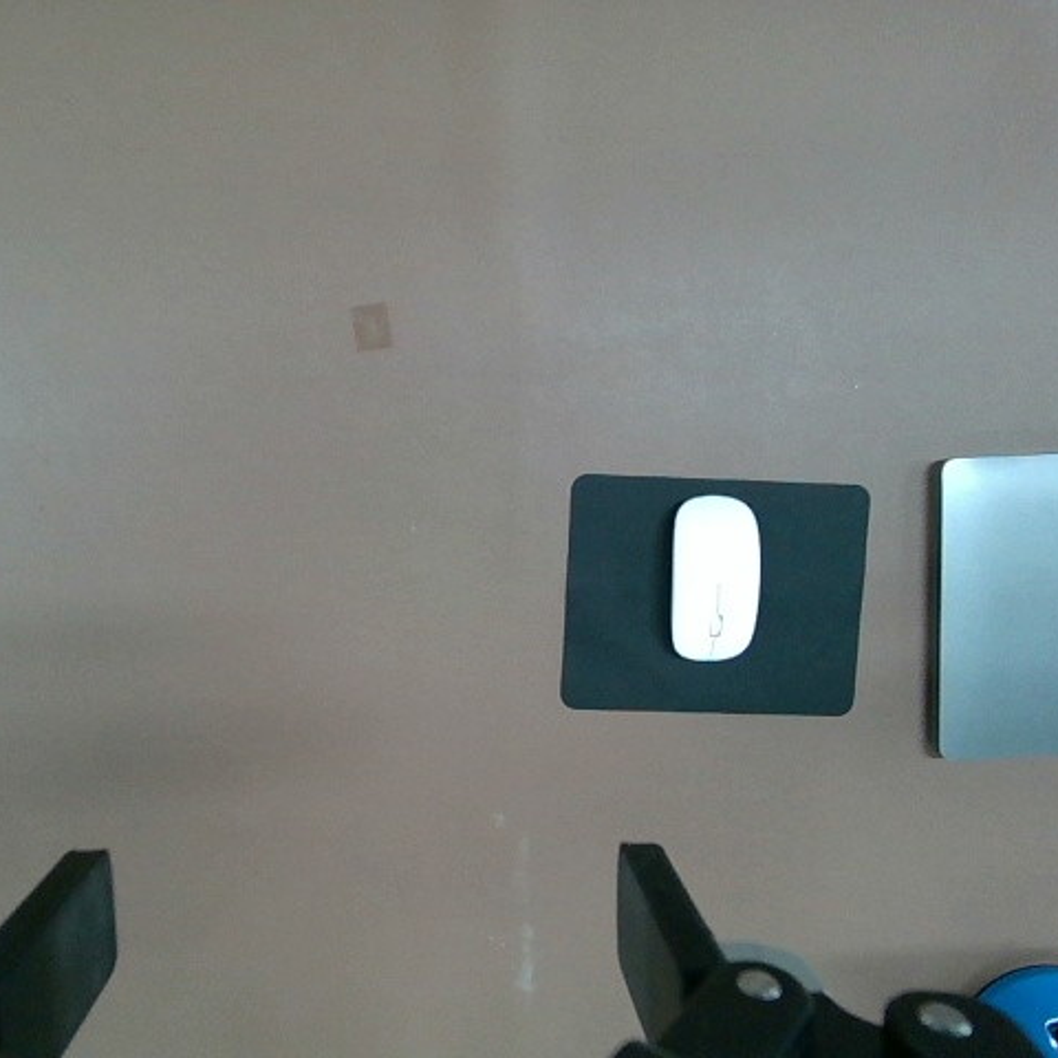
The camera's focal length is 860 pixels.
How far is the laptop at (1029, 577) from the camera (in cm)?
61.1
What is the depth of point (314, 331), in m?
0.569
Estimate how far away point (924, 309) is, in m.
0.577
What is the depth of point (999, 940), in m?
0.618
